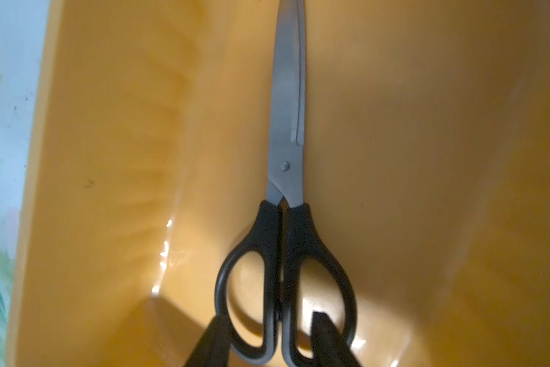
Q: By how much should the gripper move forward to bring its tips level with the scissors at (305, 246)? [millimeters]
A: 26 mm
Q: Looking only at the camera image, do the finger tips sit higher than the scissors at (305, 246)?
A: no
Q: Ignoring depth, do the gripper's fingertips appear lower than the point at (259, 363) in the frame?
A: no
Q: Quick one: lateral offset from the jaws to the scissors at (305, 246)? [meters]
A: 0.018 m to the right
